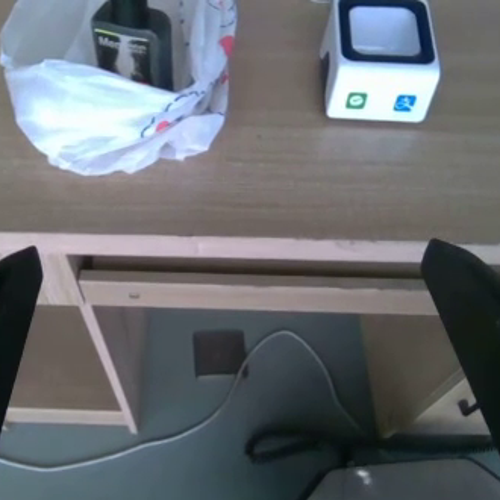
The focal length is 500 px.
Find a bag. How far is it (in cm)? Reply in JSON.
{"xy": [103, 121], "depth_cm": 40.6}
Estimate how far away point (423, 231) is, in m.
0.41
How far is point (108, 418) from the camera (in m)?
0.99
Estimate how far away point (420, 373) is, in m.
0.81
